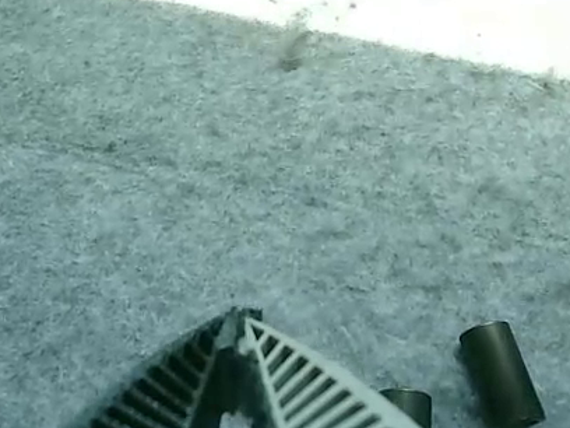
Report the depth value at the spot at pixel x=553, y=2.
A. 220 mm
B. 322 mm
B.
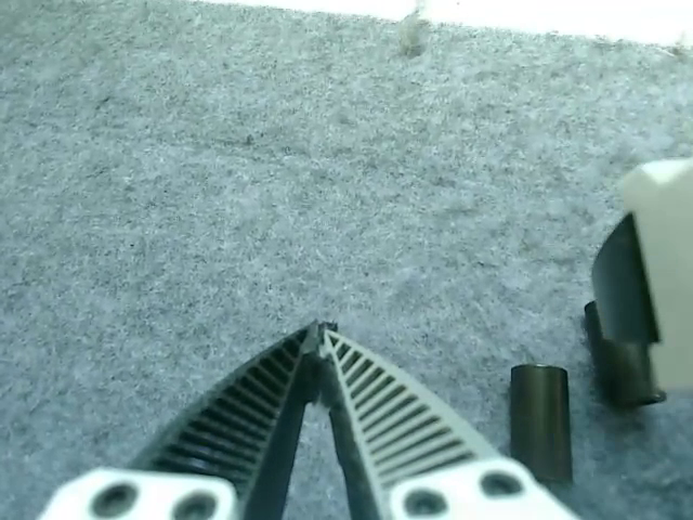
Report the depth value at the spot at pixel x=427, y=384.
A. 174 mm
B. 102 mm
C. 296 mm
A.
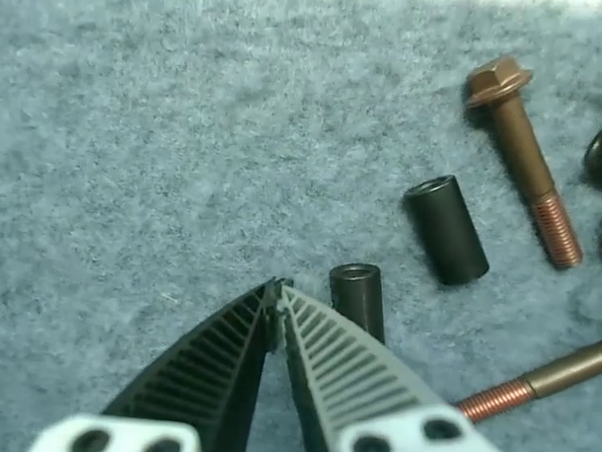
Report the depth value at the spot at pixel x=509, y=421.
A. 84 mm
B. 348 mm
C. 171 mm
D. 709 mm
C.
